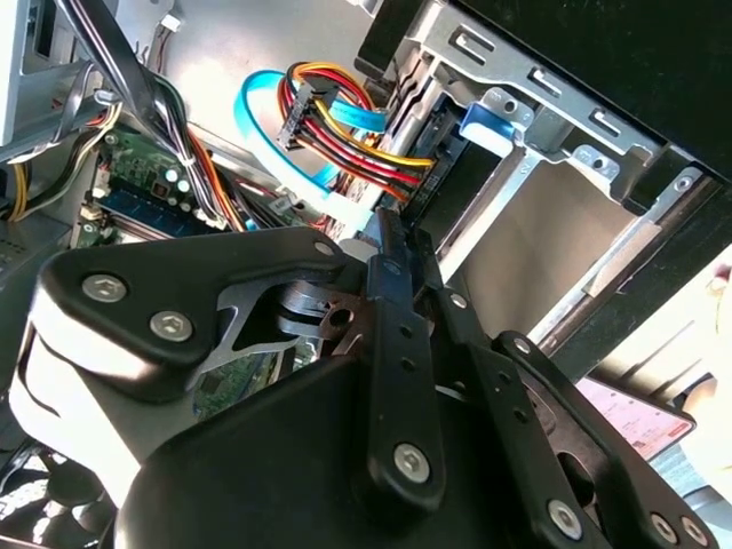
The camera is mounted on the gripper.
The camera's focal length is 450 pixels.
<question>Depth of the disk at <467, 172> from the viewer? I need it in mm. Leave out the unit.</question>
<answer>154</answer>
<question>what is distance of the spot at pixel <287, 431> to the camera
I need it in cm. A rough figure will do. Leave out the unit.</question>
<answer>7</answer>
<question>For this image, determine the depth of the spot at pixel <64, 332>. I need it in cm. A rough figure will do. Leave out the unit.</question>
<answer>7</answer>
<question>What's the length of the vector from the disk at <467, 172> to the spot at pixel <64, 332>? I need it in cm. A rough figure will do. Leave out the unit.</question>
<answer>13</answer>
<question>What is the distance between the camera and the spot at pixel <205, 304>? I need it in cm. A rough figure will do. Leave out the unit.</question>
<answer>8</answer>
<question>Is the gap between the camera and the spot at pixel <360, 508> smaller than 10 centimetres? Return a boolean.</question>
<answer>true</answer>
